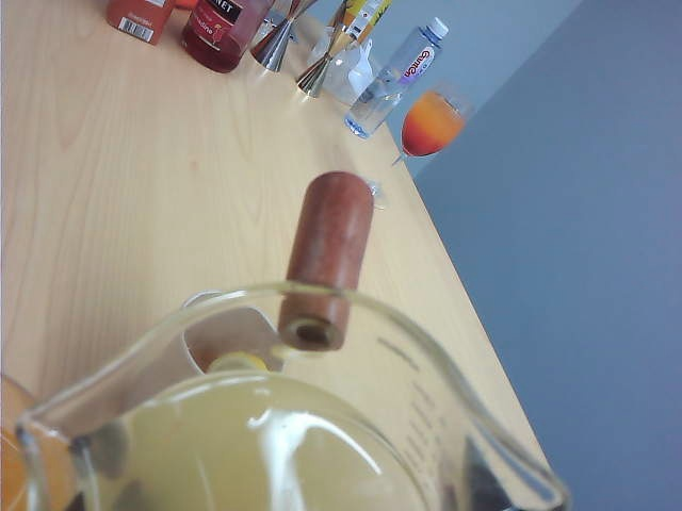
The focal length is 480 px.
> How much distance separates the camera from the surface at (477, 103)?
The distance between the lens and the surface at (477, 103) is 248.3 cm.
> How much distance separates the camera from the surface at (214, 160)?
The distance between the lens and the surface at (214, 160) is 58.5 cm.
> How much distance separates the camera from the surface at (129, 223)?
The distance between the lens and the surface at (129, 223) is 44.1 cm.
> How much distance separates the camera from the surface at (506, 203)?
The distance between the lens and the surface at (506, 203) is 215.5 cm.
